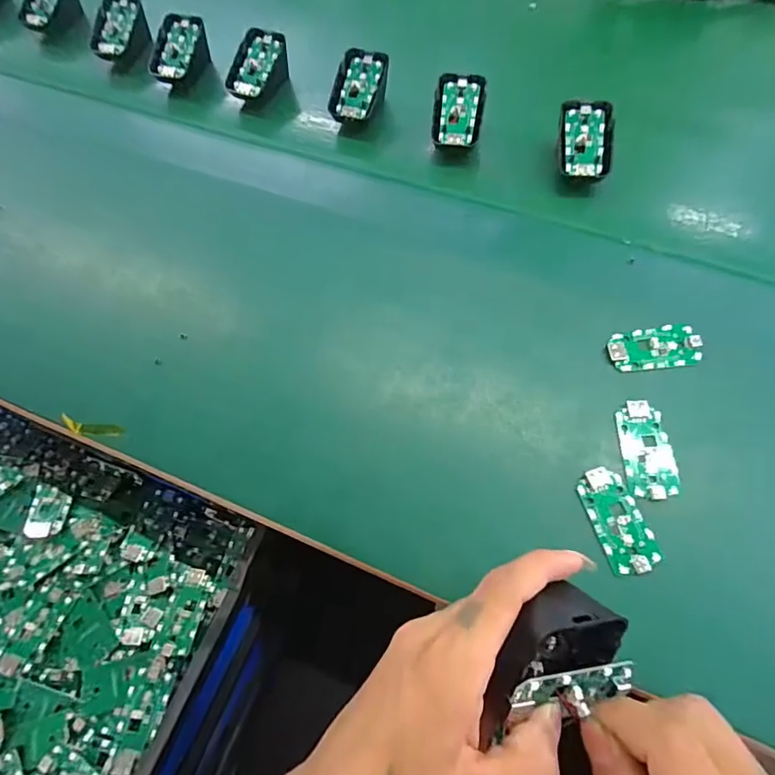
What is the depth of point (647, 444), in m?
0.326
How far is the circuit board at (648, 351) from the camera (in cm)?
35.8
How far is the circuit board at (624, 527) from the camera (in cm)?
31.4
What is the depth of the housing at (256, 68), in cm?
50.1
